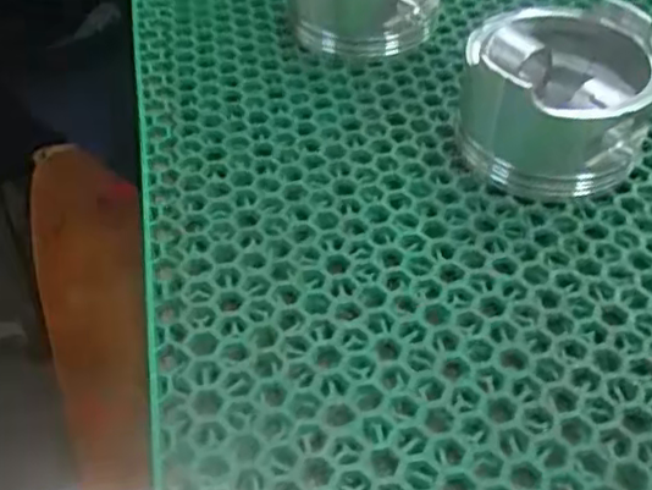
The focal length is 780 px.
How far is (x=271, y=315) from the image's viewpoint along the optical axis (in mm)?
281

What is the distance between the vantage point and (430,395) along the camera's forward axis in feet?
0.857

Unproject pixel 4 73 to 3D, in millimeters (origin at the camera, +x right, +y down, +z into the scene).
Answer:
(-278, -148, 679)

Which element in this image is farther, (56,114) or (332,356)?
(56,114)

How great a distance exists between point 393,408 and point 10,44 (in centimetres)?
56.4

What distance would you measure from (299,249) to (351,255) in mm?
20

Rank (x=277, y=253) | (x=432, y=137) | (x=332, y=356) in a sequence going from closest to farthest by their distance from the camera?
1. (x=332, y=356)
2. (x=277, y=253)
3. (x=432, y=137)

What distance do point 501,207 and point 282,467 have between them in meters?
0.145

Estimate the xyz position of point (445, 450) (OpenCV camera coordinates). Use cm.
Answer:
(3.8, 6.5, 24.7)

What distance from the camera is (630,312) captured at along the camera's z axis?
283mm

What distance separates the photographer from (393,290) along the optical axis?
29.2cm

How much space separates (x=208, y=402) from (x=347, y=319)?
0.058 metres

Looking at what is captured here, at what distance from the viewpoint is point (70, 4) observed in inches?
26.18

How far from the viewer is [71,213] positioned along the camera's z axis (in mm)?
745

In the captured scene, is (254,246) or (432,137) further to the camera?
(432,137)

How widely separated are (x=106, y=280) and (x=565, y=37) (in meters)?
0.552

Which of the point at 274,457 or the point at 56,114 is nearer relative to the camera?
the point at 274,457

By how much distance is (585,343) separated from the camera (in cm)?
27.2

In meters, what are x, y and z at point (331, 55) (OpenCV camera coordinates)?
(0.003, -0.094, 0.387)

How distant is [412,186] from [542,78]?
0.070 metres

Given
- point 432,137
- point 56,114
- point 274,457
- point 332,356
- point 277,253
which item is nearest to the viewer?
point 274,457

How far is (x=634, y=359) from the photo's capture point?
0.268 m

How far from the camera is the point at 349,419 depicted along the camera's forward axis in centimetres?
25.4
